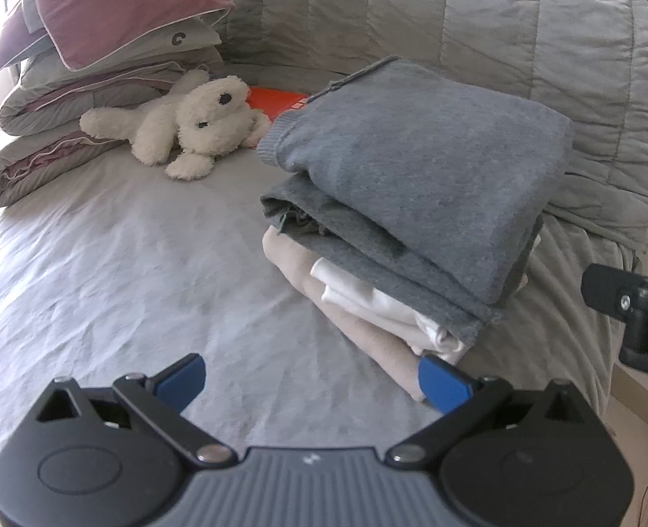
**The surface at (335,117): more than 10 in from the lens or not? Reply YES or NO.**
NO

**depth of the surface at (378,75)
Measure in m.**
About 0.238 m.

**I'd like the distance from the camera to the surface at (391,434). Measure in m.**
Looks like 0.196 m.

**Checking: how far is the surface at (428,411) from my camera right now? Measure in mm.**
Looks like 206 mm.

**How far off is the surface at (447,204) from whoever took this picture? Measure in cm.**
About 15.8 cm.

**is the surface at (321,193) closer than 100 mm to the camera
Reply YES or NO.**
NO

